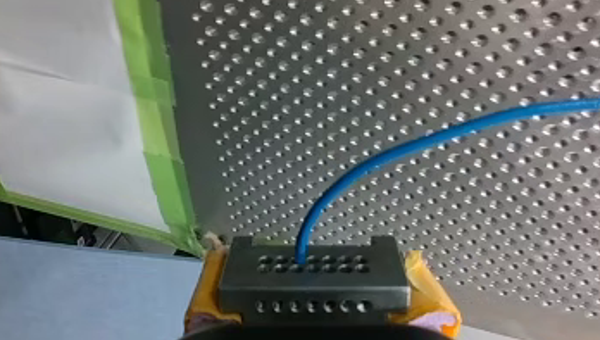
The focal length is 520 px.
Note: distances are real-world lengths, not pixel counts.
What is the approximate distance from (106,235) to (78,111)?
2.463 ft

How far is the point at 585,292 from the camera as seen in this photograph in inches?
18.24

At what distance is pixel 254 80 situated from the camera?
43.4 cm

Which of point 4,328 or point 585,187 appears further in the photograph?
point 4,328

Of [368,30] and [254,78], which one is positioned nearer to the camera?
[368,30]

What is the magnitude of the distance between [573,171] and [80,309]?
2.013 ft

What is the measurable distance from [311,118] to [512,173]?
16.8 centimetres

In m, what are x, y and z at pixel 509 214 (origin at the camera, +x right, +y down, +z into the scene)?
(0.179, 0.038, 0.441)

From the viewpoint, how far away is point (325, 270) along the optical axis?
4.50 inches

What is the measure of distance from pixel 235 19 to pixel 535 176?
26.2 cm

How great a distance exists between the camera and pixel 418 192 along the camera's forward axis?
453 mm

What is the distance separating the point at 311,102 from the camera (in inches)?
16.91

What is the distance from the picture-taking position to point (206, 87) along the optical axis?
45.6 centimetres

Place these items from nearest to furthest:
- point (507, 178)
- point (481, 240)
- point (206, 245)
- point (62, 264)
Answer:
point (507, 178) → point (481, 240) → point (206, 245) → point (62, 264)

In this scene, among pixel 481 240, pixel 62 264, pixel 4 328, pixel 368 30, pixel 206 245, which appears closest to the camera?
pixel 368 30

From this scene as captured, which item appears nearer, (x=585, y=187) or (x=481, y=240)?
(x=585, y=187)

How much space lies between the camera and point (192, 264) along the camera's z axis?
24.99 inches

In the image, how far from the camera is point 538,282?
0.474 metres

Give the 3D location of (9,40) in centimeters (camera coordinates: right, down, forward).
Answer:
(-28.4, -12.6, 51.9)

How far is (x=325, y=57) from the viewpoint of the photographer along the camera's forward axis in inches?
15.83

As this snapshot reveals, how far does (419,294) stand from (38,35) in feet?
1.610

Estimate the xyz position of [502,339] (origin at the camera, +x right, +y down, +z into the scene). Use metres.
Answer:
(0.215, 0.179, 0.544)

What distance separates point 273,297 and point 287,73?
32.9 centimetres
